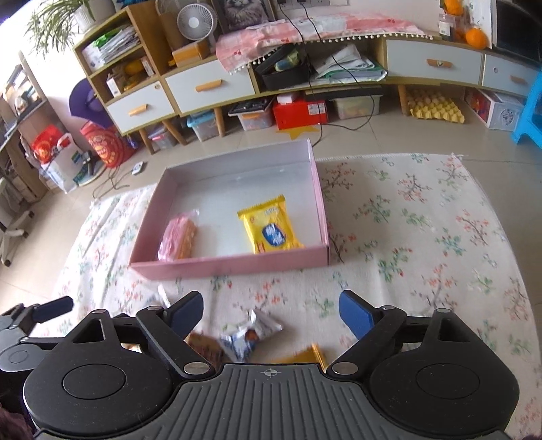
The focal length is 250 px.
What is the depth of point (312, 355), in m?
0.22
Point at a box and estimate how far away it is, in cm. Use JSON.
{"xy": [221, 185], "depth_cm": 41.0}
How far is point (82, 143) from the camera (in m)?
1.33
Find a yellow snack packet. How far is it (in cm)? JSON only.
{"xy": [268, 226], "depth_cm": 30.7}
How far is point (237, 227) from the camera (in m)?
0.35
